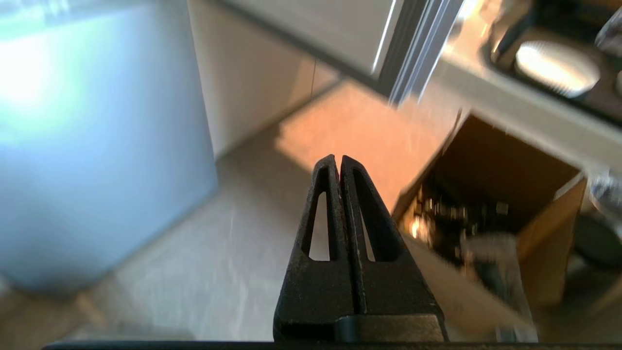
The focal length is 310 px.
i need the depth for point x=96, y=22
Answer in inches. 23.2
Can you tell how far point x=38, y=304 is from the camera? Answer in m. 0.944
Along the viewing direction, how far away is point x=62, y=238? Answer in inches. 31.8
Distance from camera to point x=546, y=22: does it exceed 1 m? No.
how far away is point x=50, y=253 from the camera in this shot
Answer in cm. 80.3
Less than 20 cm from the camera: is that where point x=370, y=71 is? No.
